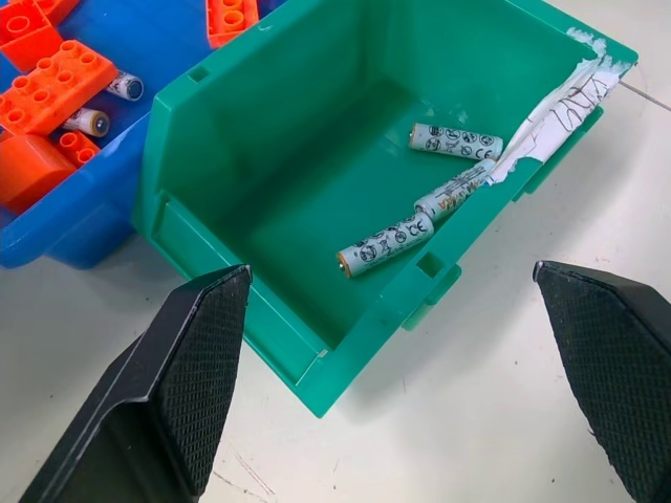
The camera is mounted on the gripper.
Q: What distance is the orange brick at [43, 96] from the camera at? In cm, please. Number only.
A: 21.8
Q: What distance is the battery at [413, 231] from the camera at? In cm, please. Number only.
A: 20.9
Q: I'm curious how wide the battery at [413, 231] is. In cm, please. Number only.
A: 1.4
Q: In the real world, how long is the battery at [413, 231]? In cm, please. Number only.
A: 5.3
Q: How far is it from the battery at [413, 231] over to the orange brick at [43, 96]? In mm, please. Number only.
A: 208
